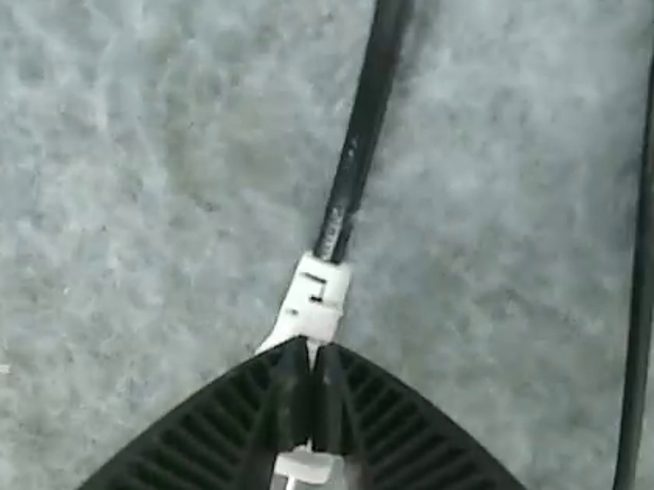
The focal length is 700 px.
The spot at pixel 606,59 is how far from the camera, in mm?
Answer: 118
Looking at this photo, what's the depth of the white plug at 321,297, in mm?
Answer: 129
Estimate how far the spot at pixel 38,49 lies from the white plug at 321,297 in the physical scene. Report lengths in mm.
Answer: 62
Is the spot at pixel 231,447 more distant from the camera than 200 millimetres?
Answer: no
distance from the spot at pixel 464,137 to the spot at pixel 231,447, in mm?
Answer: 64
